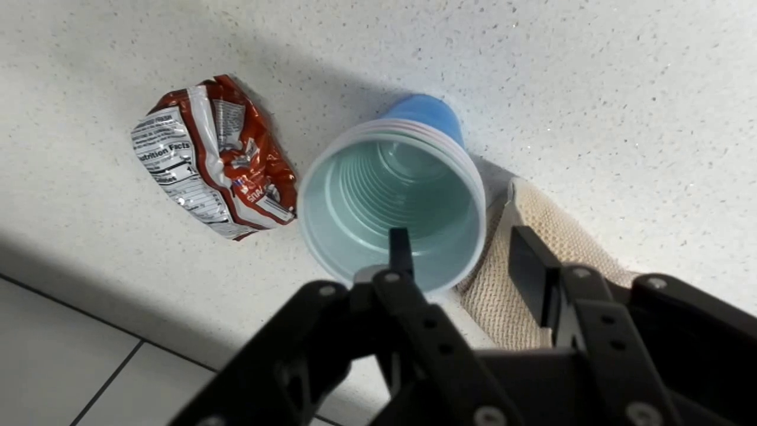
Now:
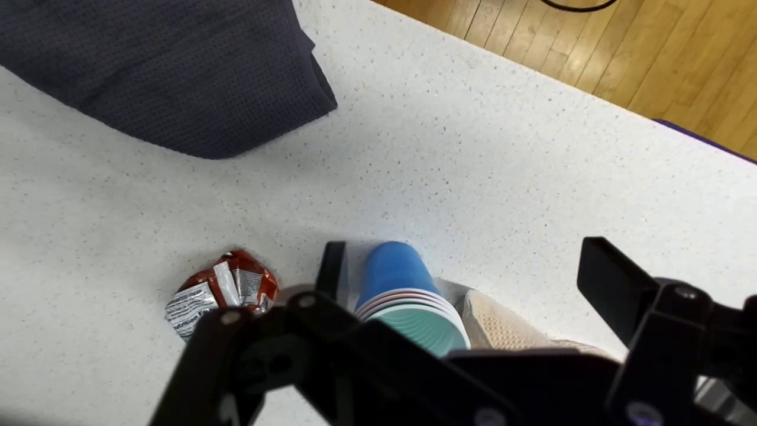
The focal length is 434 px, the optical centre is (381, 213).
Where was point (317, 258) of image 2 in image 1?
[324, 106]
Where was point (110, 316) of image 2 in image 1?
[93, 145]
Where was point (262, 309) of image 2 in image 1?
[248, 157]
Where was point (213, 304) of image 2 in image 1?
[185, 137]
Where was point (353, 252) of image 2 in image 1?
[369, 103]
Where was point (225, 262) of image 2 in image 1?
[202, 87]
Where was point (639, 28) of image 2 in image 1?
out of view
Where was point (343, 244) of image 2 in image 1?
[357, 88]
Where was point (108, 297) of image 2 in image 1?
[89, 122]
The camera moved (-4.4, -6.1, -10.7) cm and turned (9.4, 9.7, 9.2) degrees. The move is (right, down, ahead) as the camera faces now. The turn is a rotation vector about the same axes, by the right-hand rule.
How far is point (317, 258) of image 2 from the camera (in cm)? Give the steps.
Same point in image 1: (324, 106)
Lens distortion: small
With the camera's turn undone = (324, 106) rotated by (-9.4, -9.7, -9.2) degrees = (238, 193)
Shift in x = 238 − 317 = -79 px
Pixels from centre = 238 − 381 = -143 px
Depth = (focal length × move right − pixels from centre × move ahead) / shift = (434 × (-4.4) − (-143) × (-10.7)) / (-79) = (-1909.6 − 1530.1) / (-79) = -3439.7 / (-79) = 43.5 cm
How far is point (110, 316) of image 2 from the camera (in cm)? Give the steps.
Same point in image 1: (93, 145)
Lens distortion: small
With the camera's turn undone = (93, 145) rotated by (-9.4, -9.7, -9.2) degrees = (-28, 272)
Shift in x = -28 − 110 = -138 px
Pixels from centre = -28 − 381 = -409 px
Depth = (focal length × move right − pixels from centre × move ahead) / shift = (434 × (-4.4) − (-409) × (-10.7)) / (-138) = (-1909.6 − 4376.3) / (-138) = -6285.9 / (-138) = 45.5 cm
